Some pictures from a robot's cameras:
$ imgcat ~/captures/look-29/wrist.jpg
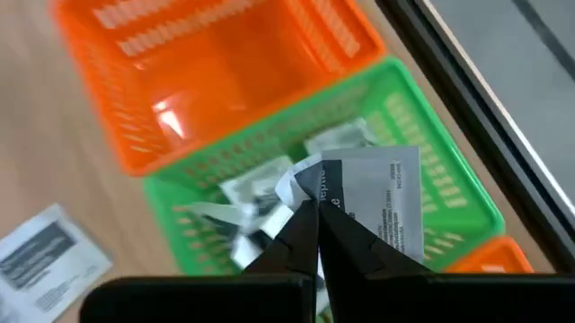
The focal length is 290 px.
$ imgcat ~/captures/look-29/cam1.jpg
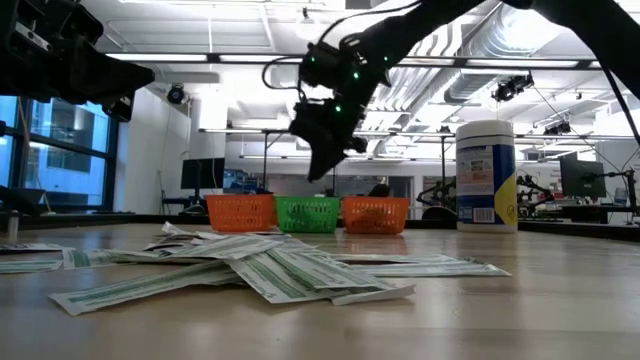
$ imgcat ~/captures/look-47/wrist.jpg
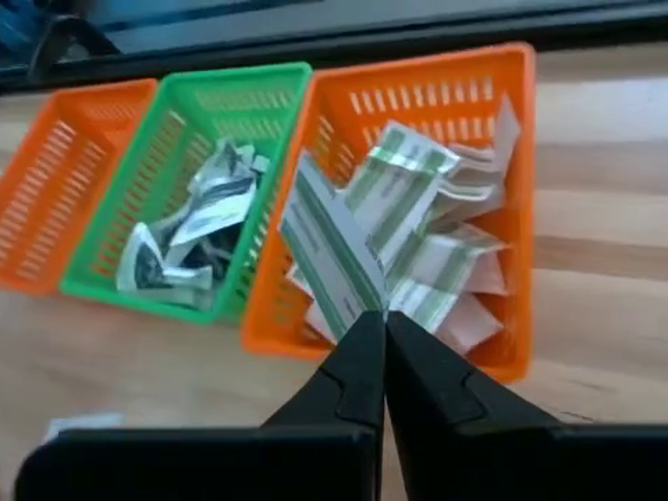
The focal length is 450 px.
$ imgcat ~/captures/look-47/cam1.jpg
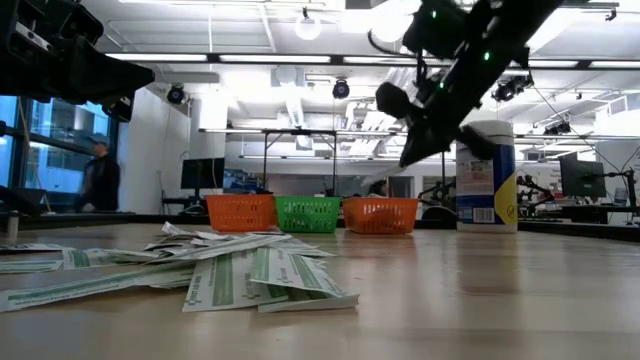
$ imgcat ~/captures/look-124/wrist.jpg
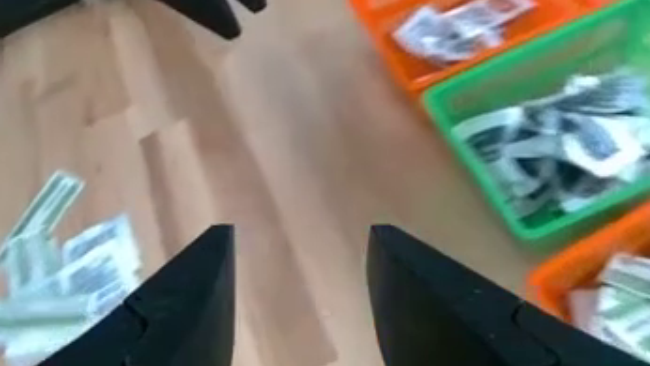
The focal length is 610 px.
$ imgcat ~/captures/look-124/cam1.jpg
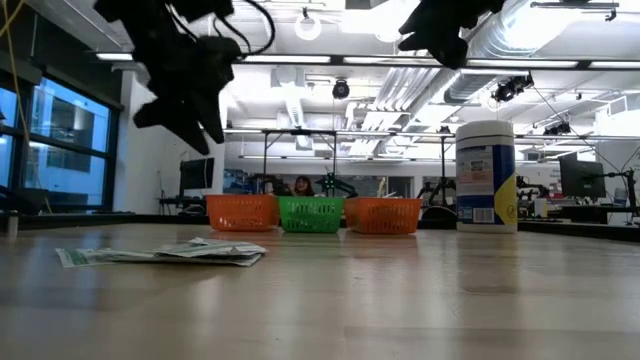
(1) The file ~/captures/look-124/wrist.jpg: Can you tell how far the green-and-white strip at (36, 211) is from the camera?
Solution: 0.469 meters
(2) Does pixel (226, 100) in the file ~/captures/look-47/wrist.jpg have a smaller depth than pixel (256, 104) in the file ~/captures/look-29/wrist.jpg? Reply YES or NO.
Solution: NO
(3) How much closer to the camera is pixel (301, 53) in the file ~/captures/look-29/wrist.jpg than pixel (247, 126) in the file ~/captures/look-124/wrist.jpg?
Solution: 0.254 meters
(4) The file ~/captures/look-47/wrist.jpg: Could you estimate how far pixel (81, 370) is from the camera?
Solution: 0.288 meters
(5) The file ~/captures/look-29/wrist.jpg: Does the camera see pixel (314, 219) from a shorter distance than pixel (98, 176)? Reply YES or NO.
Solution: YES
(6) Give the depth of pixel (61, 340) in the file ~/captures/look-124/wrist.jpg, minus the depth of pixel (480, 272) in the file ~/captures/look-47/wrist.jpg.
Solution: 0.199 meters
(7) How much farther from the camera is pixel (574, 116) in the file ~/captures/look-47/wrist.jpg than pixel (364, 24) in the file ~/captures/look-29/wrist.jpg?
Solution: 0.073 meters
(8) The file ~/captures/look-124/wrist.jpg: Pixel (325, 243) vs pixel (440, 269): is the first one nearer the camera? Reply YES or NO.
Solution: NO
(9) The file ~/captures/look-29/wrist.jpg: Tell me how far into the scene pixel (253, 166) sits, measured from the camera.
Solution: 0.190 meters
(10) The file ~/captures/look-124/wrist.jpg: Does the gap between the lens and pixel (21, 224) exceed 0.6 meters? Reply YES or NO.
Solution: NO
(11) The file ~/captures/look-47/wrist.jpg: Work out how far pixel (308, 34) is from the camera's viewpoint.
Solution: 0.326 meters
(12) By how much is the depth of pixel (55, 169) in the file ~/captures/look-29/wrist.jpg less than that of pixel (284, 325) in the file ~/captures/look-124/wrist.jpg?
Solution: 0.197 meters
